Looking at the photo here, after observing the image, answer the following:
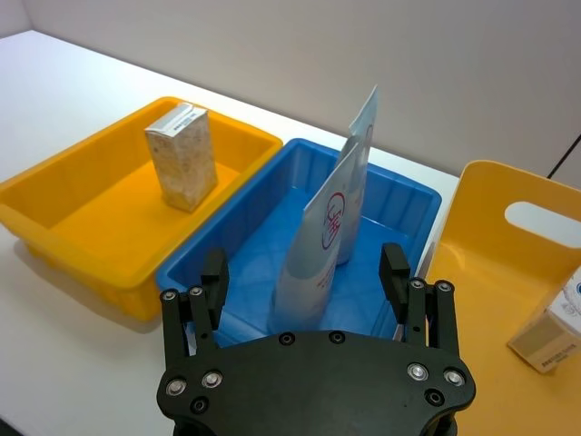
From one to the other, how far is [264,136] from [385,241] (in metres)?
0.182

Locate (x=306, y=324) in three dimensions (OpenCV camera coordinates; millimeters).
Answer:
(11, 82, 271)

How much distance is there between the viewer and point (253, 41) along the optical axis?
20.47 inches

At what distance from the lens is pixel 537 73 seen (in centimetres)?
40.2

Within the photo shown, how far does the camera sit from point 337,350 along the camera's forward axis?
0.371ft

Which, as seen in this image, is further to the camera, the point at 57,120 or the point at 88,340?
the point at 57,120

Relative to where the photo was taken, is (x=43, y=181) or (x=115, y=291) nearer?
(x=115, y=291)

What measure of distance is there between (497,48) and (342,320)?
1.146 ft

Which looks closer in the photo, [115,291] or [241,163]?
[115,291]

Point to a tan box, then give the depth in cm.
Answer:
[182,156], 35.1 cm

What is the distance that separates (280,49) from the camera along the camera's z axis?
51.1 cm

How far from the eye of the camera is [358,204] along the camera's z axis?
0.306 m

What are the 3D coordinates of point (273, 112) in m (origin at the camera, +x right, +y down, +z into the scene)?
(-0.030, -0.171, 0.587)

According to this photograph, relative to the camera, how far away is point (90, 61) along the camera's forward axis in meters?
0.632

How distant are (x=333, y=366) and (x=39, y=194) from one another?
353 millimetres

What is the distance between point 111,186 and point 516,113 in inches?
19.63

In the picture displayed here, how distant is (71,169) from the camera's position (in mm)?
361

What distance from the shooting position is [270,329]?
0.315 metres
